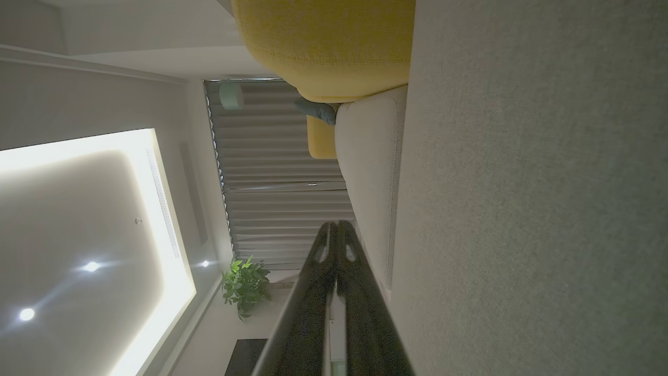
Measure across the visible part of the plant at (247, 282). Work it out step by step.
Real size ~ 70.0 cm
Edges: (225, 300), (265, 269)
Size in the image = sqrt((265 - 225)**2 + (300 - 269)**2) = 51 px
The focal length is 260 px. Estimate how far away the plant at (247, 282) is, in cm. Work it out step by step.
Depth = focal length * real size / size in the image = 260 * 70.0 / 51 = 356.9 cm
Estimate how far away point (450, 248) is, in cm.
23.5
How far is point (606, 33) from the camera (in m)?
0.102
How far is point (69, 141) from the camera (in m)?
1.838
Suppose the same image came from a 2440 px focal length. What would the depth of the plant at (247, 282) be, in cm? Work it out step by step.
Depth = focal length * real size / size in the image = 2440 * 70.0 / 51 = 3349.0 cm
